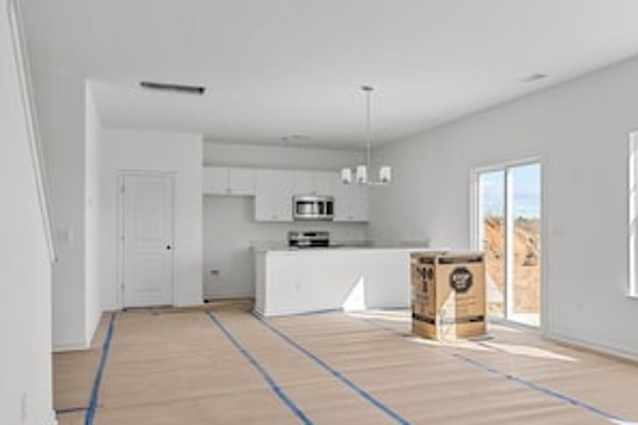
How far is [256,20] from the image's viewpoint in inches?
182

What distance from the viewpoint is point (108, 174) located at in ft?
29.4

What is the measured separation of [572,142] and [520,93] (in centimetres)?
99

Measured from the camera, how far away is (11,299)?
2515mm

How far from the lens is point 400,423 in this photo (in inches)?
134

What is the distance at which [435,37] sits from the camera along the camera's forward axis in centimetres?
480

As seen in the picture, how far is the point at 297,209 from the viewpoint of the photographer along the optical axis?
1045 cm

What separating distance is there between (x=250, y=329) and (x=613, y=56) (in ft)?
15.6

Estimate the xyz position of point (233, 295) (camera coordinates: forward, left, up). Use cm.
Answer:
(1050, 139, -144)

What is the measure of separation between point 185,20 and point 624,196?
3.91 meters

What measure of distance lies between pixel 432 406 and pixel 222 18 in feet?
10.2

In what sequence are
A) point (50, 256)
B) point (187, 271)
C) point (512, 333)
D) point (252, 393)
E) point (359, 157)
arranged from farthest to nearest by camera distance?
point (359, 157) > point (187, 271) > point (512, 333) > point (252, 393) > point (50, 256)

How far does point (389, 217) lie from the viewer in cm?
1020

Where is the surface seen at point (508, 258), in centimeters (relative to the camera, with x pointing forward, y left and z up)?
(707, -233, -57)

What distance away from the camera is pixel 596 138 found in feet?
18.0

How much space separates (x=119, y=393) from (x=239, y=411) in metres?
1.01

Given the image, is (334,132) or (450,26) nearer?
(450,26)

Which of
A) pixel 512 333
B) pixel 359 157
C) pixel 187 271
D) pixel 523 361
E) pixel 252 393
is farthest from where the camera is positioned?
pixel 359 157

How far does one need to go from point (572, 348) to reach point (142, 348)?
4116 mm

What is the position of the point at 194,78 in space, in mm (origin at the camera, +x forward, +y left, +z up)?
(6348, 1186, 1320)

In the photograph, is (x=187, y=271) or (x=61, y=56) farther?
(x=187, y=271)

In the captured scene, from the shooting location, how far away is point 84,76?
634 cm
